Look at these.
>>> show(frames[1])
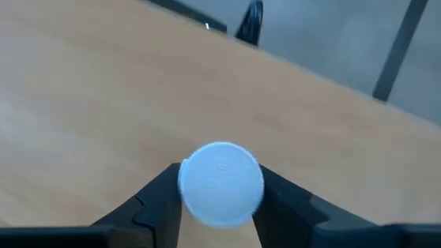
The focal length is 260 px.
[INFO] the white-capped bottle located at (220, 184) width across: 2.7 cm
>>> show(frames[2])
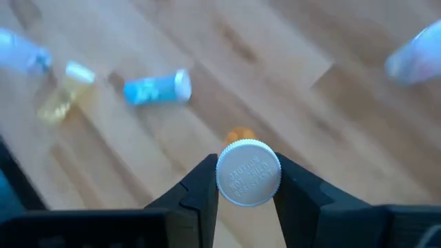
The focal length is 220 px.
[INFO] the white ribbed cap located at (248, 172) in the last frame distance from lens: 8.9 cm
